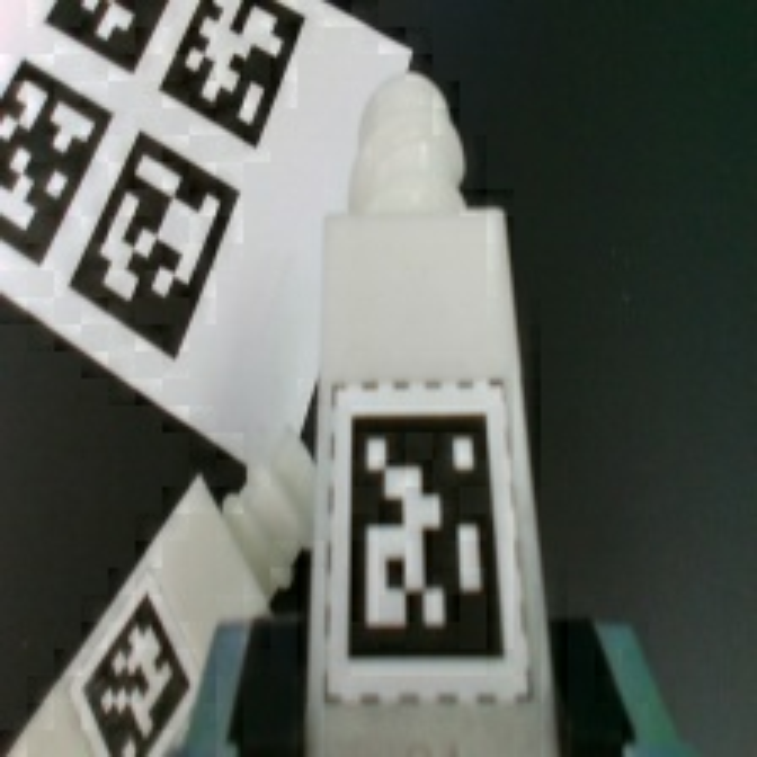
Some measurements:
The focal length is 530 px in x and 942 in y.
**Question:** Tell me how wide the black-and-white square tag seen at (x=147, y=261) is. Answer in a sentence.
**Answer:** The real width of the black-and-white square tag seen at (x=147, y=261) is roughly 4.5 centimetres.

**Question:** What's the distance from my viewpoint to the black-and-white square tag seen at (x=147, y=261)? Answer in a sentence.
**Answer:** In this image, the depth of the black-and-white square tag seen at (x=147, y=261) is roughly 20.7 centimetres.

